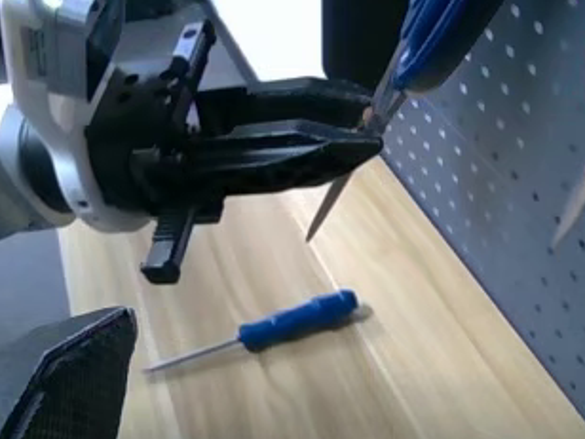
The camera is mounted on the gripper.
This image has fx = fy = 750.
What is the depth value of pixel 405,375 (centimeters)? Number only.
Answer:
47.9
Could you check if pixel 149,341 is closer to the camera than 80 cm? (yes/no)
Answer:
Yes.
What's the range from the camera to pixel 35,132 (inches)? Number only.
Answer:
12.9
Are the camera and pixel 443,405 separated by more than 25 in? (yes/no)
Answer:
No.
